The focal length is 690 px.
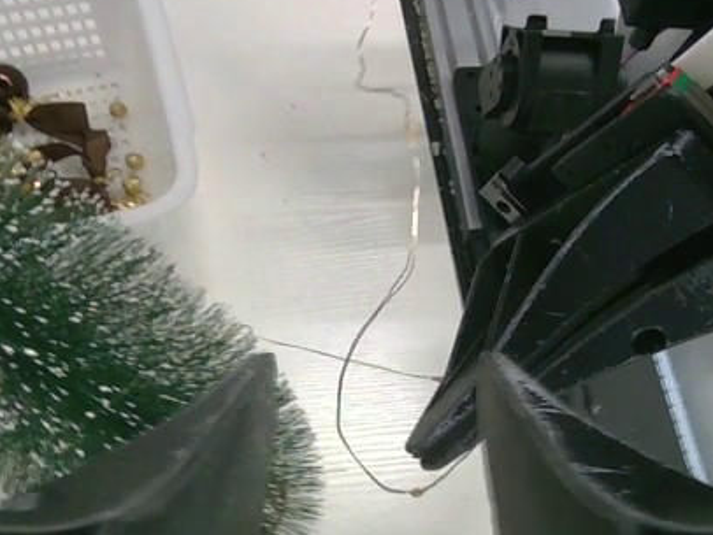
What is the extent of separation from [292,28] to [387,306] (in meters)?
0.295

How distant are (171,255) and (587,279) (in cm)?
38.8

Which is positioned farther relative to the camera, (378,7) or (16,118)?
(378,7)

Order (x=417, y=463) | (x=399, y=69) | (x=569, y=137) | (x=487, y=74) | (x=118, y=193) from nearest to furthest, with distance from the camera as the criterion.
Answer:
(x=569, y=137) < (x=417, y=463) < (x=487, y=74) < (x=118, y=193) < (x=399, y=69)

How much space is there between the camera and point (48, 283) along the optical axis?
0.195 metres

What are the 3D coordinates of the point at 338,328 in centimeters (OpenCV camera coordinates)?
(-1.3, 4.4, 49.6)

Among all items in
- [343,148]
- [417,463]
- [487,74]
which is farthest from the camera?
[343,148]

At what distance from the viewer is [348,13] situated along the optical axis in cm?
65.8

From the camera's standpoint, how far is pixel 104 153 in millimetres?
546

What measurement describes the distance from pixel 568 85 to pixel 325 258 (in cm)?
21.2

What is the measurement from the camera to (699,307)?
0.576 feet

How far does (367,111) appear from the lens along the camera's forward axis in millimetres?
599

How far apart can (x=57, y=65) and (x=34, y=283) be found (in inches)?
17.82

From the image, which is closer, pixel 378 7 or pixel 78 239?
pixel 78 239

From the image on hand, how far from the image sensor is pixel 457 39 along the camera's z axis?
64.4 cm

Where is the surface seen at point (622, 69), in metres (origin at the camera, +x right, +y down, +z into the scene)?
(0.175, -0.130, 0.446)

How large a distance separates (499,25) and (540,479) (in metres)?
0.627

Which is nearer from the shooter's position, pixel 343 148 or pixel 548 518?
pixel 548 518

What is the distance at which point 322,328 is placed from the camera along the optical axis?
1.624 feet

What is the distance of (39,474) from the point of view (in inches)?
8.14

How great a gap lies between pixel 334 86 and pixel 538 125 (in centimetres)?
21.3

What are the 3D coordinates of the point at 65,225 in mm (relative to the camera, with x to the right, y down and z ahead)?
(-84, -12, 201)

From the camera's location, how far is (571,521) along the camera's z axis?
0.073 meters
